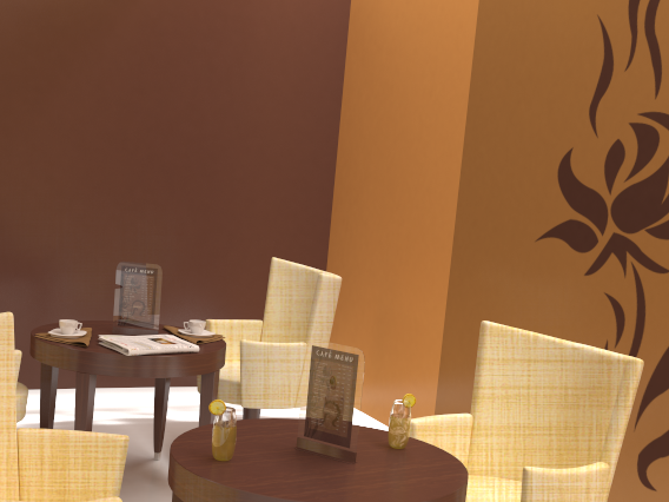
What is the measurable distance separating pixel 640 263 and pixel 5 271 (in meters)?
3.50

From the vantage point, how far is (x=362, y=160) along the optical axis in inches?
250

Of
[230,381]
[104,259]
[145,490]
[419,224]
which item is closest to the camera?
[145,490]

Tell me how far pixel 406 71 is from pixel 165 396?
226 centimetres

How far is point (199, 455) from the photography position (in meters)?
2.93

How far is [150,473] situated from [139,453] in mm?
339

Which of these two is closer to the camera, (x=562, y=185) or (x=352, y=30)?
(x=562, y=185)

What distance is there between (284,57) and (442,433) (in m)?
3.39

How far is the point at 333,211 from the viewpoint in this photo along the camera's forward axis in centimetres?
669

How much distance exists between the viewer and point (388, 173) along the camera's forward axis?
604 cm

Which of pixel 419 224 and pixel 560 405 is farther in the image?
pixel 419 224

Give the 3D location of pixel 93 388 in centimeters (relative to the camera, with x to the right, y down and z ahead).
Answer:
(-101, 58, 435)

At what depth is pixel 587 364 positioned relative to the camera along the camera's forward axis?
362cm

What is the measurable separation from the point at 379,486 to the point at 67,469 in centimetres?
95

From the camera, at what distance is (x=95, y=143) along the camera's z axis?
237 inches

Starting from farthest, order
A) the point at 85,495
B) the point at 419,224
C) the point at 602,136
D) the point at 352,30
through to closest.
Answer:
the point at 352,30 → the point at 419,224 → the point at 602,136 → the point at 85,495

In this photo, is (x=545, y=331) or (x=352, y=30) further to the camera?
(x=352, y=30)

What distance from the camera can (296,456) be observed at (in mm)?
3009

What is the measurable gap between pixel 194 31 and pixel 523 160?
2.35 m

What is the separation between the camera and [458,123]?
537cm

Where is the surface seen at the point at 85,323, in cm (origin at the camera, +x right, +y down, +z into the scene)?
(-119, 35, 497)

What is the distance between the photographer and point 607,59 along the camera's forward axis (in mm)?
4342

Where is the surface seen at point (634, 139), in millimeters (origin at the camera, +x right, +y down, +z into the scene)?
(1180, -436, 4158)
